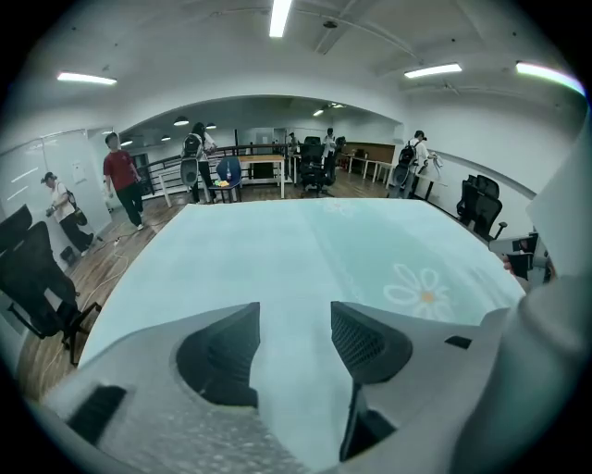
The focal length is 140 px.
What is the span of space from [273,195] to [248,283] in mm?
2720

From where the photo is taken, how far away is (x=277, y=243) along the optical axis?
0.286 meters

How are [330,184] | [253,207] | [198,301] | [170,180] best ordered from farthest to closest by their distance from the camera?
[170,180] > [330,184] > [253,207] > [198,301]

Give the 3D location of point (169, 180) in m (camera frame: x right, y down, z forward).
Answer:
(-3.619, -1.580, 3.065)

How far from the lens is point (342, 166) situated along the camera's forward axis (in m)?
6.168

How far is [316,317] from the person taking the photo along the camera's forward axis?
16.6 cm

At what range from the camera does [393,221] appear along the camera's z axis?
39.3 cm

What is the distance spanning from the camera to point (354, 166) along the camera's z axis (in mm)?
5692

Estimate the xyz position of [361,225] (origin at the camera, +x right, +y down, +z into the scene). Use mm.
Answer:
(180, -26, 364)

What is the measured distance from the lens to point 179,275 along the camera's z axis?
0.201 metres

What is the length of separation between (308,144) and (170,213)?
301.5 cm

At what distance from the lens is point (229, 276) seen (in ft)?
0.698

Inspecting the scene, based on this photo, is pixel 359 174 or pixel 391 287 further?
pixel 359 174

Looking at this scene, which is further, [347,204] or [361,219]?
[347,204]

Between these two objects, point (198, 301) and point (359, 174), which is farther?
point (359, 174)

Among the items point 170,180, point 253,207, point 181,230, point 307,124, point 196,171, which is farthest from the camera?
point 307,124

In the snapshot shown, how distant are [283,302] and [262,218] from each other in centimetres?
24.3

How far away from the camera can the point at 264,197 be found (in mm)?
2656

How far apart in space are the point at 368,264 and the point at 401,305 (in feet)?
0.308

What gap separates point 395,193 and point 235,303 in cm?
356.3

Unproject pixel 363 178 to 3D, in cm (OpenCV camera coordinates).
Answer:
(258.8, -219.3, 488.9)

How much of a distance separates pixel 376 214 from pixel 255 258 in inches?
15.93

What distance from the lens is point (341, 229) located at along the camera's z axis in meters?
0.344
